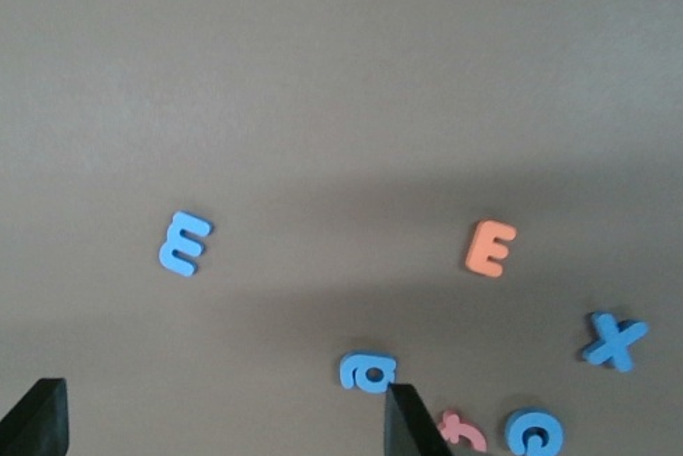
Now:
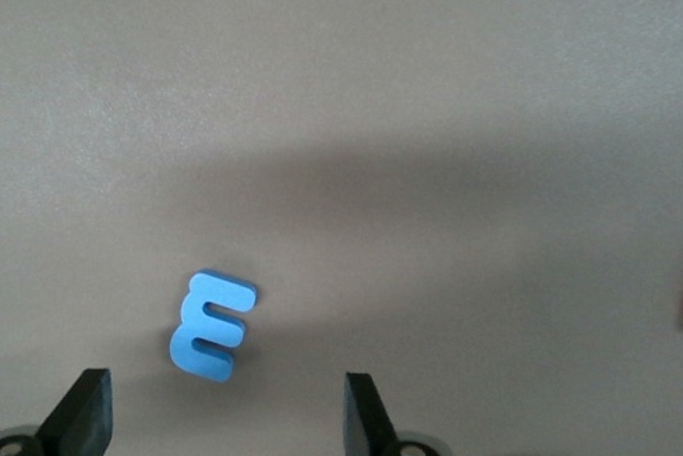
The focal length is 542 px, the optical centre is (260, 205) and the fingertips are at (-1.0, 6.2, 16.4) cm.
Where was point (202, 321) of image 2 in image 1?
[178, 240]
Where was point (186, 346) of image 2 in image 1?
[168, 254]
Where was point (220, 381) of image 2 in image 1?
[187, 275]
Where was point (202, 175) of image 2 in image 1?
[188, 146]
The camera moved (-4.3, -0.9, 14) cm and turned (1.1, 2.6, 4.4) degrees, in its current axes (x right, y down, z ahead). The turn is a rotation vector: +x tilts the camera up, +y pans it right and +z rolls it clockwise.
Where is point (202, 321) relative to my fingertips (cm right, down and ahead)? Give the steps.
Match in image 1: (178, 240)
Lens distortion: small
Corrected for the turn = (178, 240) rotated by (-1.1, -2.6, -4.4) degrees = (156, 258)
Shift in y = 258 − 321 = -63 px
Pixels from centre = 258 − 205 = 53 px
Depth = (focal length × move down − pixels from centre × move ahead) ÷ shift = (542 × (-0.9) − 53 × 14) ÷ (-63) = (-487.8 − 742) ÷ (-63) = -1229.8 ÷ (-63) = 19.5 cm
Right of the camera = (x − centre x) × depth ÷ focal length = (202 − 260) × 19.5 ÷ 542 = -2.1 cm
Down from the camera = (y − centre y) × depth ÷ focal length = (321 − 205) × 19.5 ÷ 542 = 4.2 cm
From the fingertips = (right, down, depth) − fingertips = (-2.1, 4.2, 19.5) − (-1.0, 6.2, 16.4) = (-1.1, -2.0, 3.1) cm
Would the fingertips close on that exact spot? no
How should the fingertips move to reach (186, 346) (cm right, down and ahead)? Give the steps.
Match in image 1: (168, 254)
Lens distortion: small
Corrected for the turn = (168, 254) rotated by (-1.1, -2.6, -4.4) degrees = (147, 273)
Shift in y = 273 − 346 = -73 px
Pixels from centre = 273 − 205 = 68 px
Depth = (focal length × move down − pixels from centre × move ahead) ÷ shift = (542 × (-0.9) − 68 × 14) ÷ (-73) = (-487.8 − 952) ÷ (-73) = -1439.8 ÷ (-73) = 19.7 cm
Right of the camera = (x − centre x) × depth ÷ focal length = (186 − 260) × 19.7 ÷ 542 = -2.7 cm
Down from the camera = (y − centre y) × depth ÷ focal length = (346 − 205) × 19.7 ÷ 542 = 5.1 cm
From the fingertips = (right, down, depth) − fingertips = (-2.7, 5.1, 19.7) − (-1.0, 6.2, 16.4) = (-1.7, -1.1, 3.3) cm
Would the fingertips close on that exact spot? no
